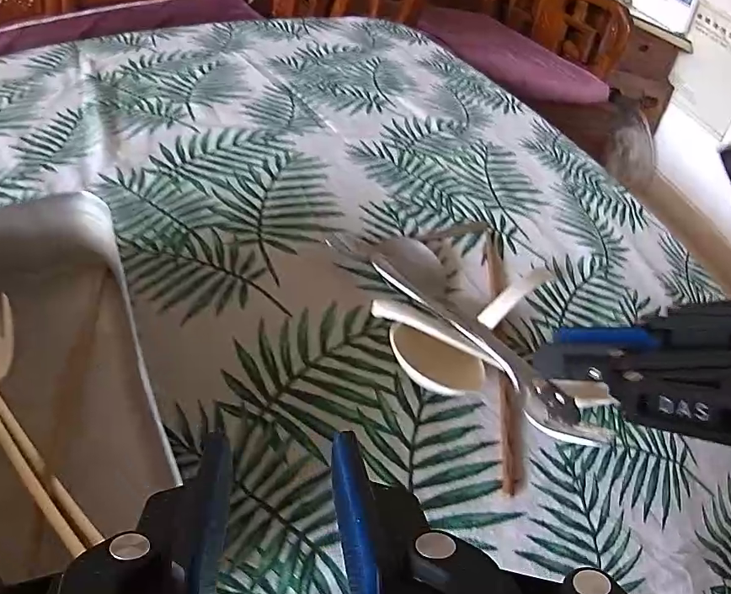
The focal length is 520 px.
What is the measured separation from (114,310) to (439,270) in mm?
197

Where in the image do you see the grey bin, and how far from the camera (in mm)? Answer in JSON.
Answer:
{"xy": [7, 244], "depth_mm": 232}

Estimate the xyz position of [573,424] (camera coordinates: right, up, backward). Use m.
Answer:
(0.119, -0.069, -0.269)

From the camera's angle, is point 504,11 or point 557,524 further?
point 504,11

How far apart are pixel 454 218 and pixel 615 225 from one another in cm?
18.0

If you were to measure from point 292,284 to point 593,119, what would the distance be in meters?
1.166

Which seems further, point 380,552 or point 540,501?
point 540,501

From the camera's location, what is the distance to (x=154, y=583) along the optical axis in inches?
2.63

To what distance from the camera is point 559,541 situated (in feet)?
0.733

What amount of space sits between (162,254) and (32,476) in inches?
6.41

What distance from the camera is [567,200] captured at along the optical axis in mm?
453

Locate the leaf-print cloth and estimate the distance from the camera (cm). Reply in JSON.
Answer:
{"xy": [285, 151], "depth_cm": 40.3}

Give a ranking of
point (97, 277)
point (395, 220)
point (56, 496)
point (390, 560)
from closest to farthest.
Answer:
point (390, 560) < point (56, 496) < point (97, 277) < point (395, 220)

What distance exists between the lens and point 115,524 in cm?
18.3

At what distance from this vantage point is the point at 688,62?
1419 mm

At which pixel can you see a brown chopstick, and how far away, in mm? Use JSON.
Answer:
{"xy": [511, 444], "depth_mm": 258}

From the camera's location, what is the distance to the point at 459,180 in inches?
16.95

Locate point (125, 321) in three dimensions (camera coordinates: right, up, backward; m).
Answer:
(-0.127, -0.013, -0.254)

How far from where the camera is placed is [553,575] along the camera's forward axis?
0.210 m

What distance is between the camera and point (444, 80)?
1.974 ft
